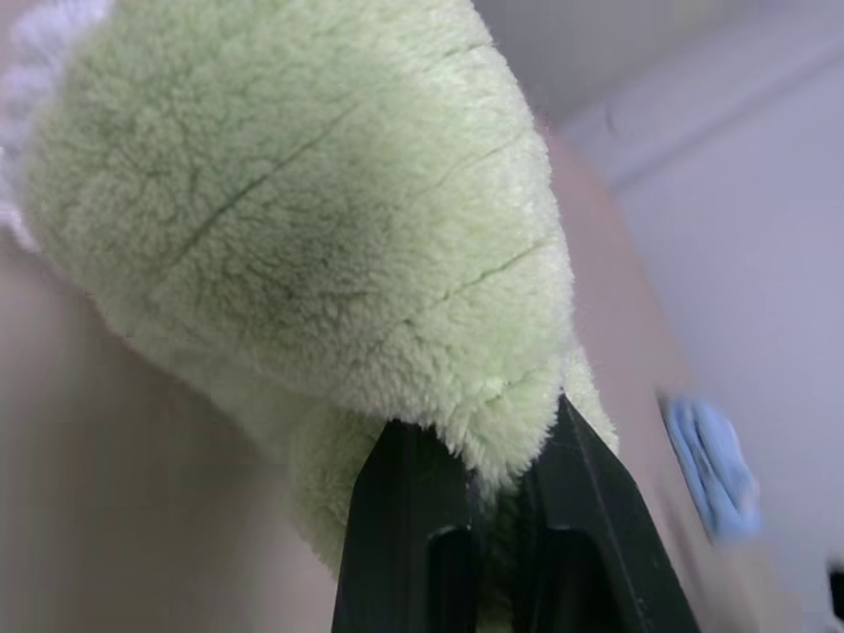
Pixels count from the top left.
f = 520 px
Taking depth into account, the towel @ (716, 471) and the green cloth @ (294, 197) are 622 millimetres apart.
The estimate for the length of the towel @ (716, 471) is 150 millimetres.
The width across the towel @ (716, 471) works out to 66 millimetres.
